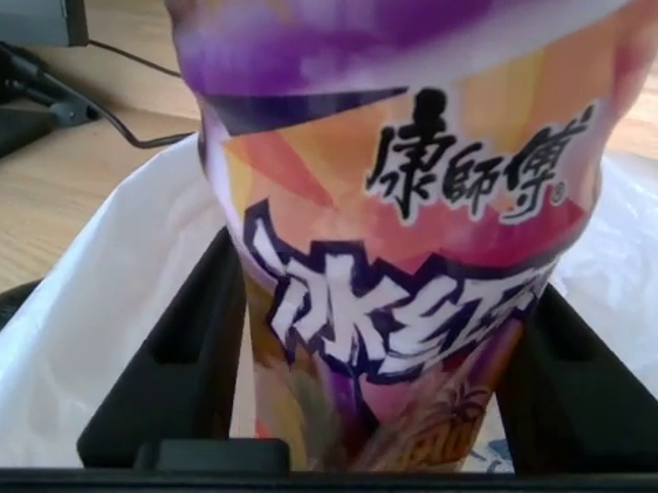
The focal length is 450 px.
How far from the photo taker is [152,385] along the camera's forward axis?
7.4 centimetres

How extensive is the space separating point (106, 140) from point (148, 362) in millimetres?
374

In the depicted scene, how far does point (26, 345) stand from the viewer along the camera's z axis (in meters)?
0.09

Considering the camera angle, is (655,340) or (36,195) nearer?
(655,340)

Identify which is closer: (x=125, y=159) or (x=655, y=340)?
(x=655, y=340)

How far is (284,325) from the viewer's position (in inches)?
3.04

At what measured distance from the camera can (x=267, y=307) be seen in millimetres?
77

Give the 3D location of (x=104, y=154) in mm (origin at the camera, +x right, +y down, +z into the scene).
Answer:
(-186, -77, 372)

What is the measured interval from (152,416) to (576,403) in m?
0.07

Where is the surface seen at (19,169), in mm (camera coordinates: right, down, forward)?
(-241, -61, 348)

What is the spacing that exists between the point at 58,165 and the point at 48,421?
320 mm

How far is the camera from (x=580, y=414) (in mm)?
70

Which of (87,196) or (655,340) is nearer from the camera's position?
(655,340)

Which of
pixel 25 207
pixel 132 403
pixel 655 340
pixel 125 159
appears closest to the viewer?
pixel 132 403

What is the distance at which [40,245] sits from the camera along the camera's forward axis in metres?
0.27

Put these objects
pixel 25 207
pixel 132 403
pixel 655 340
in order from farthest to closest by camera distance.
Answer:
pixel 25 207
pixel 655 340
pixel 132 403

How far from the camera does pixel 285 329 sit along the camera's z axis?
0.08 m

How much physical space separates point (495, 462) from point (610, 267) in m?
0.09

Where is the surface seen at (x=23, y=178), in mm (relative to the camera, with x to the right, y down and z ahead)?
(-230, -51, 337)

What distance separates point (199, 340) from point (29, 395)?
0.04 m

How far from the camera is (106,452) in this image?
6.4cm

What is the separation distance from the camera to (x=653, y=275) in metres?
0.17
